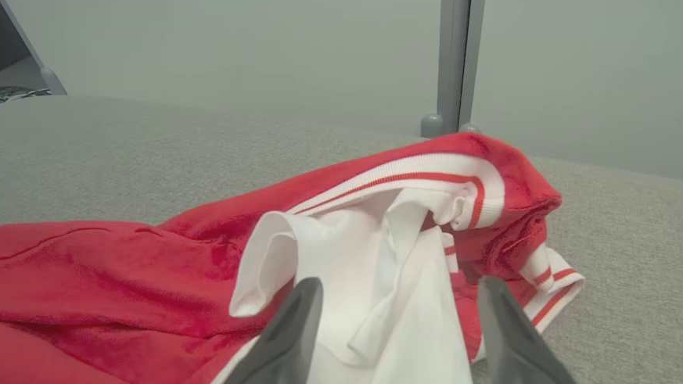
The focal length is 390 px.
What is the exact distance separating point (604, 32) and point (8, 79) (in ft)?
6.49

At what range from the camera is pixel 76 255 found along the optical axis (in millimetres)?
210

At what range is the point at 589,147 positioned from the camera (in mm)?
551

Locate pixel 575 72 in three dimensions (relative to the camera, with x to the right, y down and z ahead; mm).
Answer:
(315, -163, 511)

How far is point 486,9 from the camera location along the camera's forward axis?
0.53 meters

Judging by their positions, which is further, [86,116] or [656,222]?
[86,116]

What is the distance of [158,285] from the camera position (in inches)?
7.59

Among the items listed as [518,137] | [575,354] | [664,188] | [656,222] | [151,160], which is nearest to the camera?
[575,354]

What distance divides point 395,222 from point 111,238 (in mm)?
151

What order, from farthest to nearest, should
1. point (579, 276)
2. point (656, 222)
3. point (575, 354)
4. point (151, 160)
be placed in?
1. point (151, 160)
2. point (656, 222)
3. point (579, 276)
4. point (575, 354)

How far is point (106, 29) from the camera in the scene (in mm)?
890

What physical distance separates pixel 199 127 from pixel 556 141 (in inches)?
19.42

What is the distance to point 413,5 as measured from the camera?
1.921ft

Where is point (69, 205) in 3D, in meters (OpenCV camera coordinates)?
(-0.202, 0.011, 0.311)

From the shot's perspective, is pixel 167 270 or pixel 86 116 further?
pixel 86 116

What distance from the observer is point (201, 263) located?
20.2 centimetres

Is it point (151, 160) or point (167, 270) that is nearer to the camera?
point (167, 270)

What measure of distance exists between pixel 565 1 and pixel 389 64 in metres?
0.27

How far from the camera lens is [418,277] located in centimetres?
13.7

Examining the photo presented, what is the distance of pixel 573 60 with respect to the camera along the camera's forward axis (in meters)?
0.51

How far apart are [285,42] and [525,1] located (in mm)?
392

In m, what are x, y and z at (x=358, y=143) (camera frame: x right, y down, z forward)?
(0.016, -0.043, 0.360)

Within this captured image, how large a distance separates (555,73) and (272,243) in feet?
1.72
